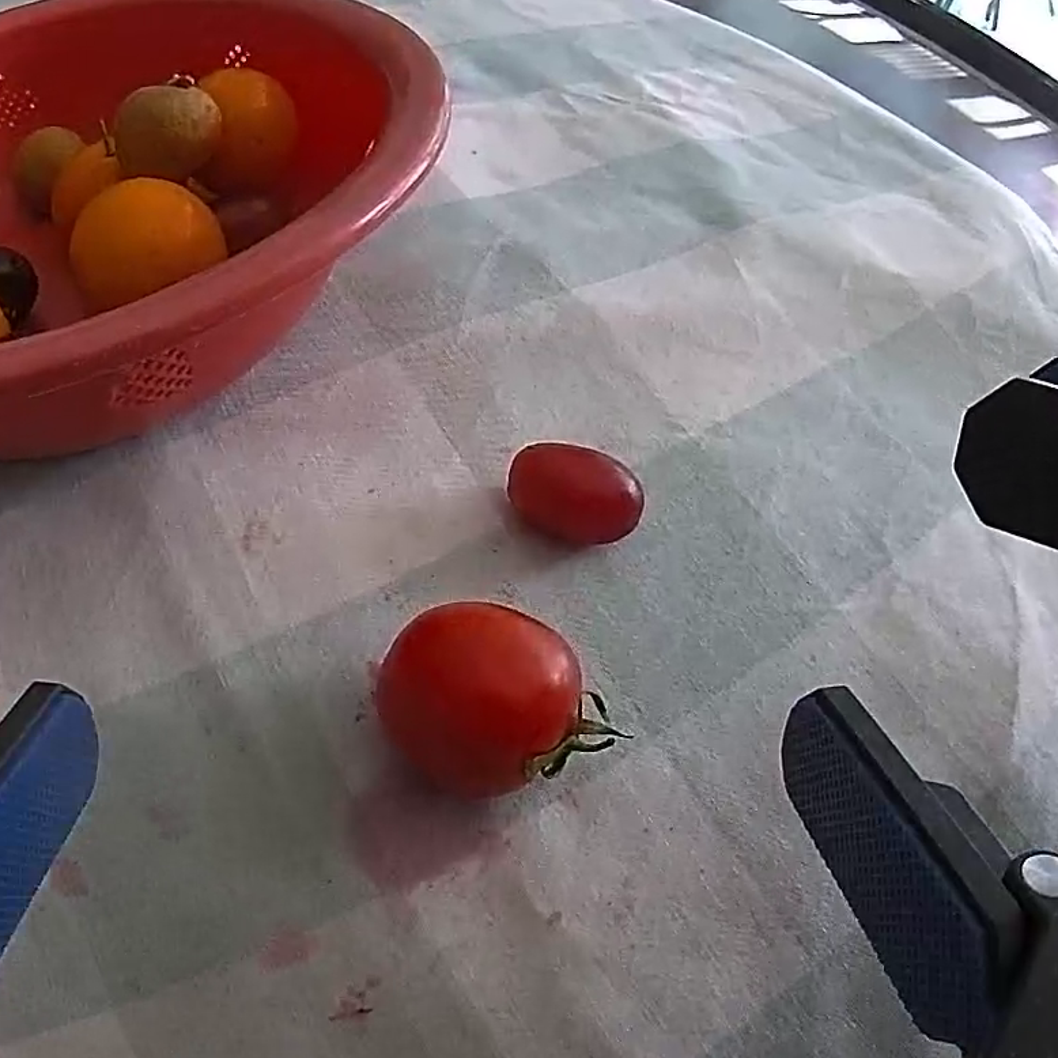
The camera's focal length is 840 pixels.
Suppose the picture is reflected across a vertical line. Would the large orange mandarin at (256, 146) then sit to the right or left of the small red fruit at (581, 495)?
[1] right
[2] left
[1] right
If something were placed exactly halfway between the large orange mandarin at (256, 146) and the small red fruit at (581, 495), would it appear to the left of the large orange mandarin at (256, 146)?
[1] yes
[2] no
[2] no
